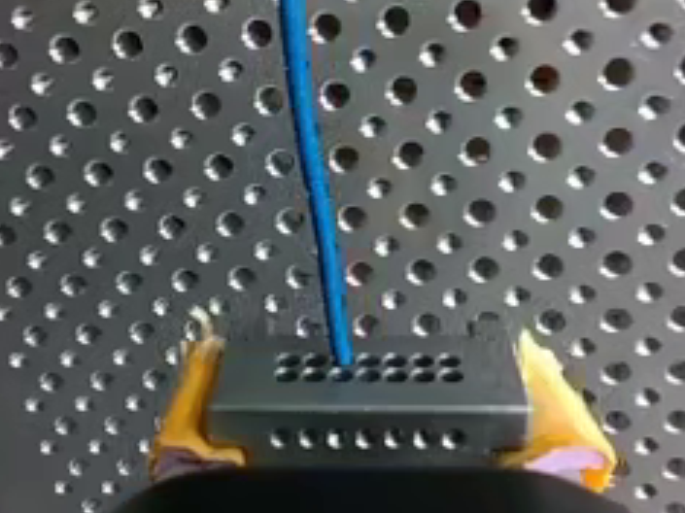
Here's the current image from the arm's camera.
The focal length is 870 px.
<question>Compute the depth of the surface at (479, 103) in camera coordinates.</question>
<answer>25.4 cm</answer>
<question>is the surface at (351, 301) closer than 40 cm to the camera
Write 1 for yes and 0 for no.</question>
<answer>1</answer>
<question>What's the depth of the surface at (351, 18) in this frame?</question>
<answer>24.8 cm</answer>
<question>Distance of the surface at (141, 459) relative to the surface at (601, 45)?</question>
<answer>22.4 cm</answer>
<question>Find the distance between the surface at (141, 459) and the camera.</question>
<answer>33.9 cm</answer>
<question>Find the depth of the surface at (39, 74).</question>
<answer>27.1 cm</answer>
